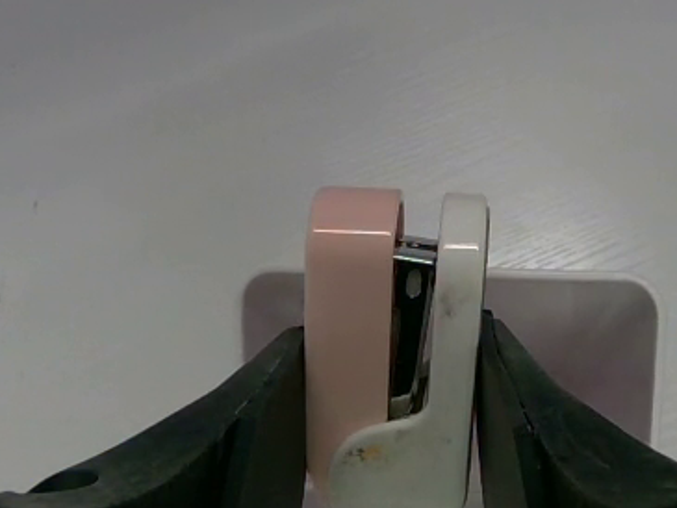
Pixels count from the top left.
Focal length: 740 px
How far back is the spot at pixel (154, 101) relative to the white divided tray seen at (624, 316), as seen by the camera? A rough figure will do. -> 19 cm
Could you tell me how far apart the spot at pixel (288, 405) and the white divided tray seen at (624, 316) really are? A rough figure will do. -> 8 cm
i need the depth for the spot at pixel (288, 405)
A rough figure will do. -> 12 cm
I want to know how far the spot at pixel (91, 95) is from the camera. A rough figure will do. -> 36 cm
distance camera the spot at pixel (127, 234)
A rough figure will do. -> 33 cm
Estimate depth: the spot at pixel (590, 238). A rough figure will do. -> 29 cm
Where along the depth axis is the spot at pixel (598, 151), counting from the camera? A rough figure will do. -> 31 cm
